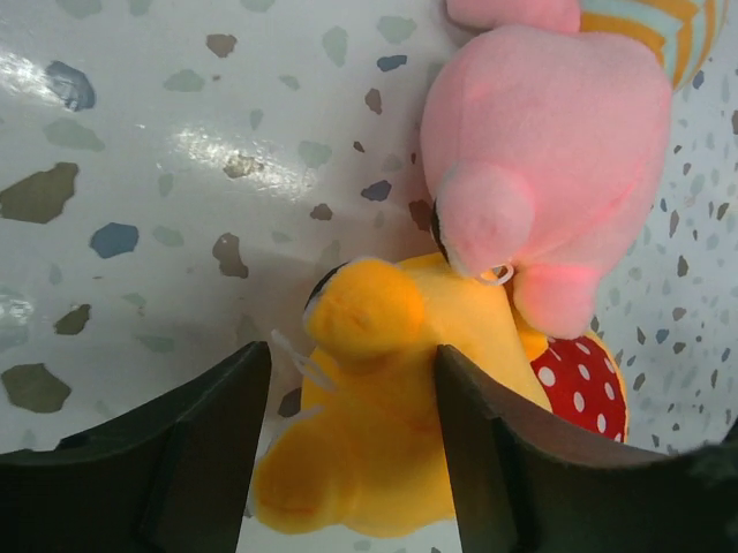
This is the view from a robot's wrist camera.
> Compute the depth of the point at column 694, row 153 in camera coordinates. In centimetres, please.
33.7 cm
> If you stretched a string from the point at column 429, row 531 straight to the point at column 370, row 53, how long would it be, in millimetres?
255 mm
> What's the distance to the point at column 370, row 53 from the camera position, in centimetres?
19.5 cm
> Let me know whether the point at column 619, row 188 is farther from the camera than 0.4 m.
nope
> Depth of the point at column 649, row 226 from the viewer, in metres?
0.322 m
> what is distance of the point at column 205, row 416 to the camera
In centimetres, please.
9.0 cm
